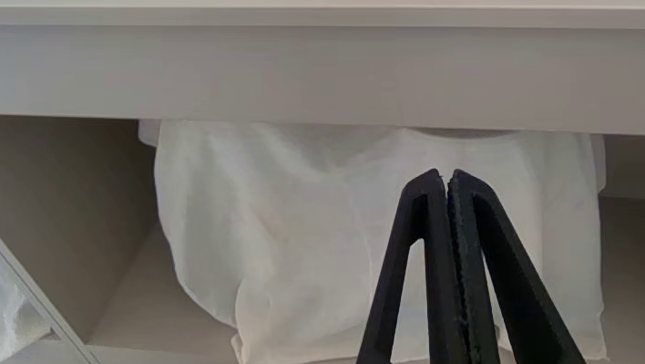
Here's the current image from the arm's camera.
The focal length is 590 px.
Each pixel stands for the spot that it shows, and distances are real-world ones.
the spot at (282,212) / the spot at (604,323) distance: 44.6 centimeters
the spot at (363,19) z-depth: 40.3 centimeters
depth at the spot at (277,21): 42.1 centimeters
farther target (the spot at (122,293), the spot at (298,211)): the spot at (122,293)
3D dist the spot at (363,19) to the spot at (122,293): 65.5 centimeters
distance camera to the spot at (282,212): 70.3 centimeters
